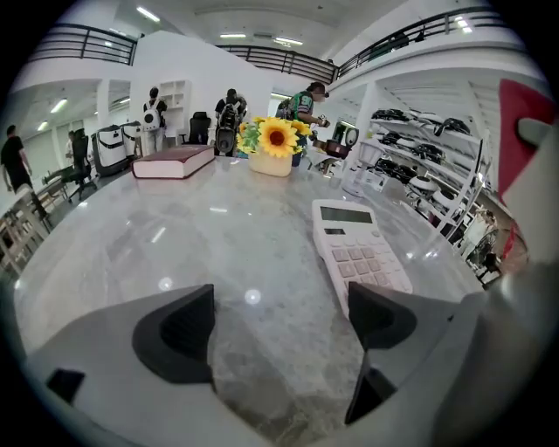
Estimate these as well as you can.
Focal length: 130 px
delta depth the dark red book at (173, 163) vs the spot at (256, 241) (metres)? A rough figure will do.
about 0.07 metres

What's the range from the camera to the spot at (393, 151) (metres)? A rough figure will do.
about 1.43 metres

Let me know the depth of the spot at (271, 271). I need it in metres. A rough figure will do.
about 0.13 metres

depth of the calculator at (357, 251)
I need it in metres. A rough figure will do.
about 0.14 metres

